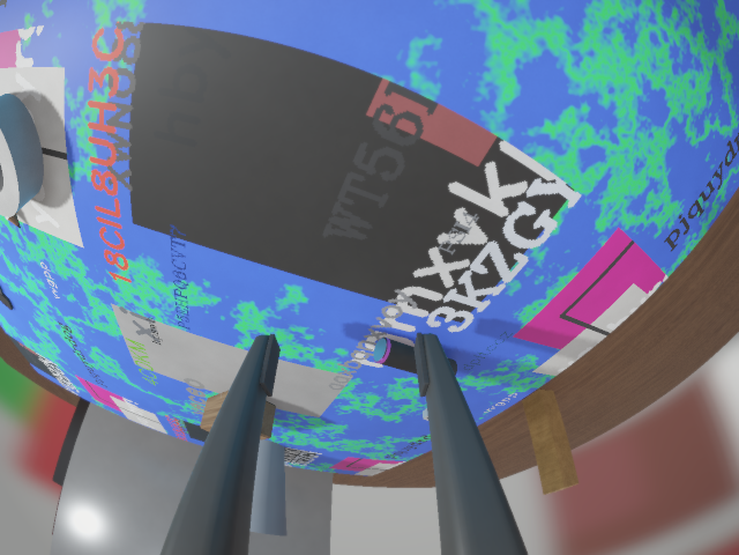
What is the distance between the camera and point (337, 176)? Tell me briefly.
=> 10.1 cm, roughly.
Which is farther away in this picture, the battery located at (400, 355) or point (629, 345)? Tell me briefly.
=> Farther: point (629, 345)
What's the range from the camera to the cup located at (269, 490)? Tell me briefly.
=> The depth is 26.2 cm.
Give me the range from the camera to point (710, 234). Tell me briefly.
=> Its depth is about 82.0 cm.
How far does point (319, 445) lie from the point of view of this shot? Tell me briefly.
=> Close to 31.1 cm.
